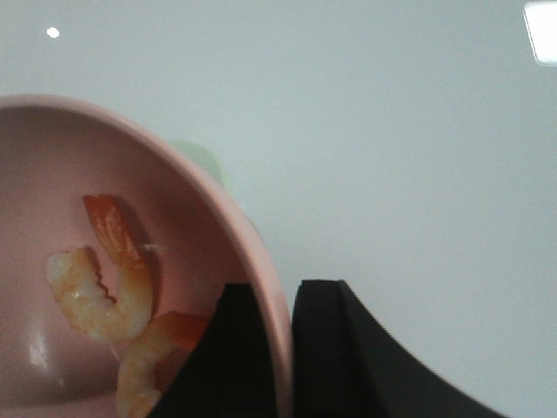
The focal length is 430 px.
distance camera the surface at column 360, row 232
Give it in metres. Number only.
0.331
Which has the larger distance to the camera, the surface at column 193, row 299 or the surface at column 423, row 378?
surface at column 193, row 299
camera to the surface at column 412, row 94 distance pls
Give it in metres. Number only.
0.382
